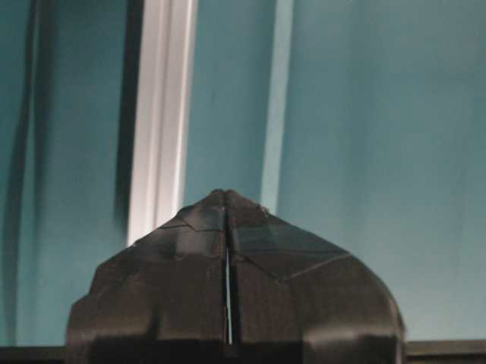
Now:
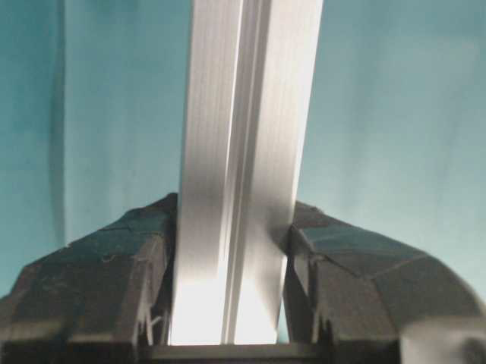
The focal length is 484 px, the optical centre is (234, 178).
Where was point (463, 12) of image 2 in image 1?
[463, 41]
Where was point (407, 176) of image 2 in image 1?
[424, 227]
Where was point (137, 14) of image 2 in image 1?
[110, 51]
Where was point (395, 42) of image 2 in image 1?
[394, 75]
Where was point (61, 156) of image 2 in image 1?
[16, 215]
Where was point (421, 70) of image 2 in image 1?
[426, 104]
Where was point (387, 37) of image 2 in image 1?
[385, 70]
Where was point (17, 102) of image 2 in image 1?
out of view
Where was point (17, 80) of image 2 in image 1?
out of view
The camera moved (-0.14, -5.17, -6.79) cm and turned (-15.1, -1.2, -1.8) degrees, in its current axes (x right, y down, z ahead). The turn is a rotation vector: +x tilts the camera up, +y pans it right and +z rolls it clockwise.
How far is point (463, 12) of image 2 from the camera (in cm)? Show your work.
Match in image 1: (463, 41)
Lens distortion: small
Without the rotation = (463, 41) rotated by (15.1, 1.2, 1.8) degrees = (511, -105)
Parallax in y = -105 - 12 = -117 px
Pixels from centre = -105 - 178 = -283 px
Depth = (focal length · move down - pixels from centre · move ahead) / parallax = (484 · (-5.17) - (-283) · (-6.79)) / (-117) = (-2502.28 - 1921.57) / (-117) = -4423.85 / (-117) = 37.8 cm
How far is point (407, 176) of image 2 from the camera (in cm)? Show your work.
Match in image 1: (424, 227)
Lens distortion: small
Without the rotation = (424, 227) rotated by (15.1, 1.2, 1.8) degrees = (438, 105)
Parallax in y = 105 - 176 = -71 px
Pixels from centre = 105 - 178 = -73 px
Depth = (focal length · move down - pixels from centre · move ahead) / parallax = (484 · (-5.17) - (-73) · (-6.79)) / (-71) = (-2502.28 - 495.67) / (-71) = -2997.95 / (-71) = 42.2 cm
